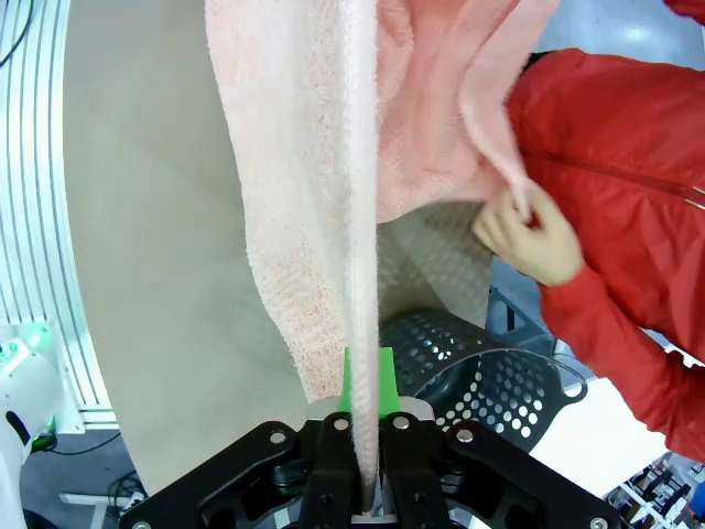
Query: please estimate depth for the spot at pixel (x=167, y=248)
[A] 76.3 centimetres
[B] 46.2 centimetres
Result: [B] 46.2 centimetres
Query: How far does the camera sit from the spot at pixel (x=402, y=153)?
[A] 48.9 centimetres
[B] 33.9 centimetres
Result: [A] 48.9 centimetres
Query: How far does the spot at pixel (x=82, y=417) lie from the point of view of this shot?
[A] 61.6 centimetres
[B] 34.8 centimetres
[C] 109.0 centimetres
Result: [A] 61.6 centimetres
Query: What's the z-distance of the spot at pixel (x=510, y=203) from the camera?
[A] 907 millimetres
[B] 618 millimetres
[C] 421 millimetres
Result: [C] 421 millimetres
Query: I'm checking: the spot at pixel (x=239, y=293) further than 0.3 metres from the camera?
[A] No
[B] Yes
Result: [B] Yes
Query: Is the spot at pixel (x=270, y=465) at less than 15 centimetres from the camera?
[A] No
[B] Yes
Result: [B] Yes
